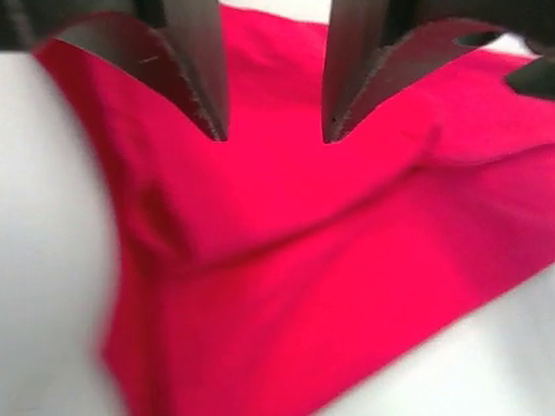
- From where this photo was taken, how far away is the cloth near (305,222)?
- 10.1 inches from the camera.
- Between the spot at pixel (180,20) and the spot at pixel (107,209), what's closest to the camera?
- Closer: the spot at pixel (180,20)
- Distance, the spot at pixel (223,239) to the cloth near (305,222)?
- Roughly 2.0 inches.
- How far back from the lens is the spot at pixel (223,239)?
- The camera is 8.8 inches from the spot at pixel (223,239).
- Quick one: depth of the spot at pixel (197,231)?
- Its depth is about 8.6 inches.
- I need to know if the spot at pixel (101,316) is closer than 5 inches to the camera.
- no
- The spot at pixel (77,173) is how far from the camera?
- 8.3 inches, roughly.
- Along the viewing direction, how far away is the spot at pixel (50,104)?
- The depth is 8.5 inches.
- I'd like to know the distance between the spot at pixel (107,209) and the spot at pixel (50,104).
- My estimate is 2.1 inches.
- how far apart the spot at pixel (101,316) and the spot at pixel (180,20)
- Roughly 5.6 inches in a straight line.
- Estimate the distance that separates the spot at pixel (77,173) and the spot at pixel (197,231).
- Estimated: 2.2 inches.
